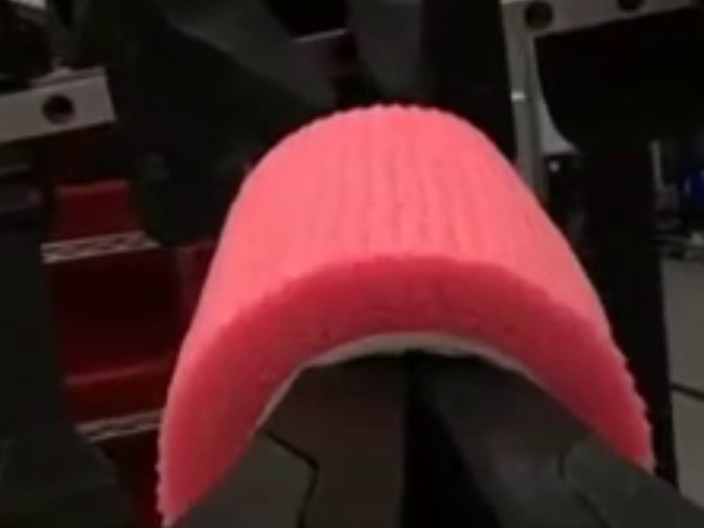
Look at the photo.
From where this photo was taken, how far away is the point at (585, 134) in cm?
23.6

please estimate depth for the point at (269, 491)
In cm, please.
6.7

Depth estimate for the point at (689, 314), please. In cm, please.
477.7

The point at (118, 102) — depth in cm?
19.7

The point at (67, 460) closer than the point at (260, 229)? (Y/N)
N

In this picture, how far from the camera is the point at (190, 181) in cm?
19.5

